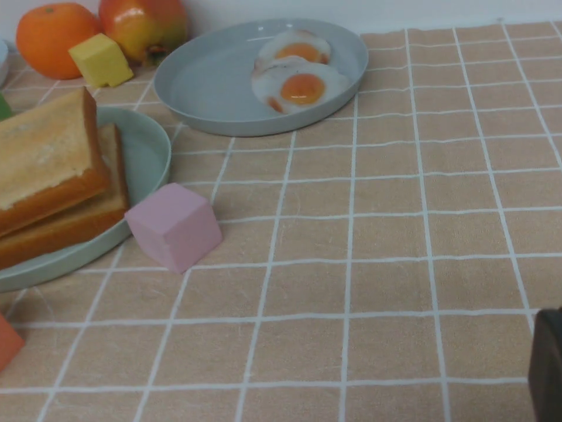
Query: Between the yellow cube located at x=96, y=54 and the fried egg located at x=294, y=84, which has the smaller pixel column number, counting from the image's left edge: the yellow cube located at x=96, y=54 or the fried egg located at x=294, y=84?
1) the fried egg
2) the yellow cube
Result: 2
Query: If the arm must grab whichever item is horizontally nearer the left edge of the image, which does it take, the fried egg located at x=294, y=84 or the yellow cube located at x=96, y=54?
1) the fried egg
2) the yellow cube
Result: 2
